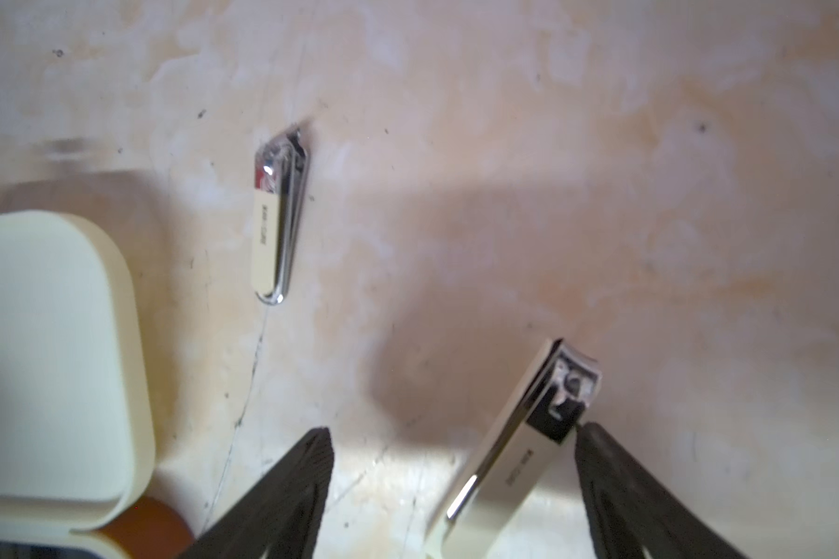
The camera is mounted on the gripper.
Prompt: Gripper needs to go left or right to reach the lid near <76, 420>?
a. left
b. right
Response: a

Prompt: Would the hand remain short of the lid near <76, 420> following a 0.7 inches forward move along its axis?
a. Yes
b. No
Response: a

